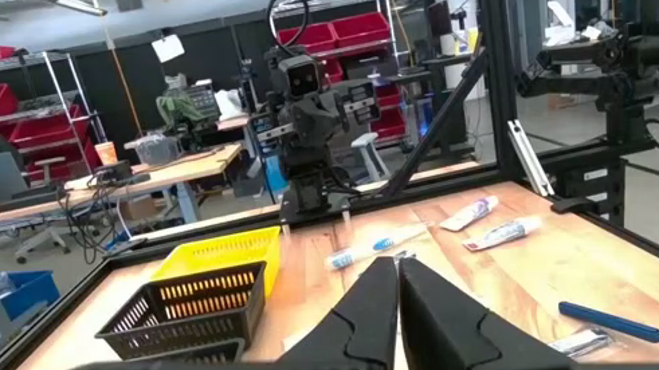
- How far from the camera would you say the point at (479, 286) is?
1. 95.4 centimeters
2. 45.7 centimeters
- 2.
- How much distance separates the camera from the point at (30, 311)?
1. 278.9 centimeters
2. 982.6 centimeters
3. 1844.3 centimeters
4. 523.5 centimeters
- 1.
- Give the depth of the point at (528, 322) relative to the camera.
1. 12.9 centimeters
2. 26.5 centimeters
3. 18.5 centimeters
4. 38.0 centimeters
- 4.
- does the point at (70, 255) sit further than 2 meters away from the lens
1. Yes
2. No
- 1.
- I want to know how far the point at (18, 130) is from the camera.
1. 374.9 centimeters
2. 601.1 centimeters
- 1.
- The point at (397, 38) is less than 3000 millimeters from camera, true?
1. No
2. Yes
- 1.
